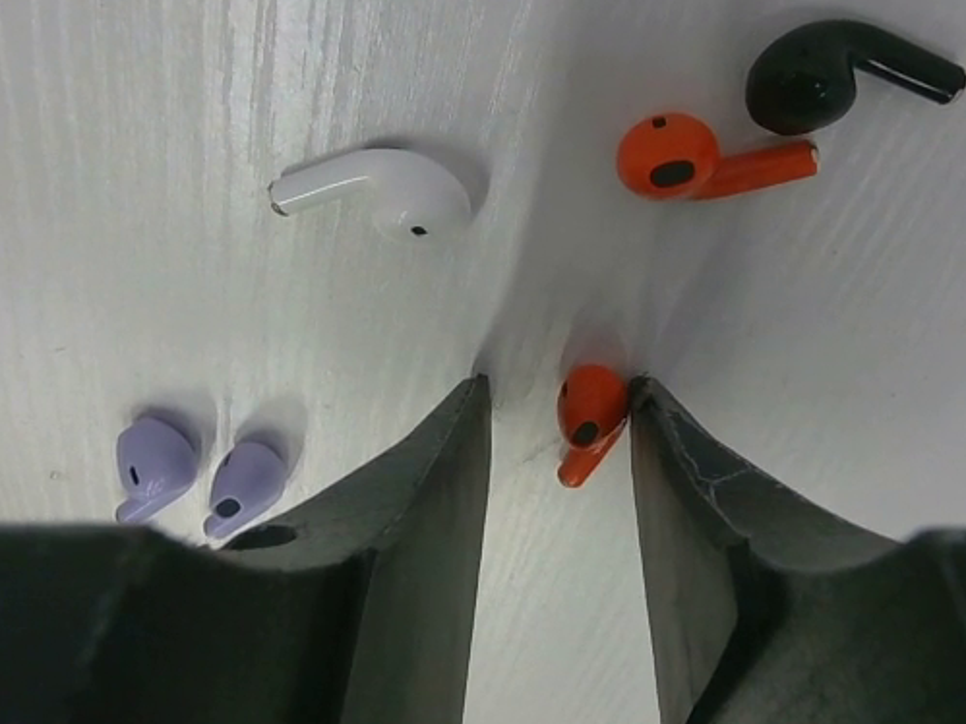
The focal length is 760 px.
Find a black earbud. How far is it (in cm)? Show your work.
Position in the image: (798, 86)
Opposite edges: (745, 91), (929, 52)
Span in the image = √((929 - 745)² + (91 - 52)²) = 188 px
Real span ≈ 2.7 cm
Depth = focal length × real span / span in the image = 760 × 2.7 / 188 = 10.9 cm
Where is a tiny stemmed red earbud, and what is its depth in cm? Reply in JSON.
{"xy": [593, 405], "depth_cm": 14.2}
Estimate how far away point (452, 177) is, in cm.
12.2
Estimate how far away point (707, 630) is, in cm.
6.8
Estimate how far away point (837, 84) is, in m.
0.11
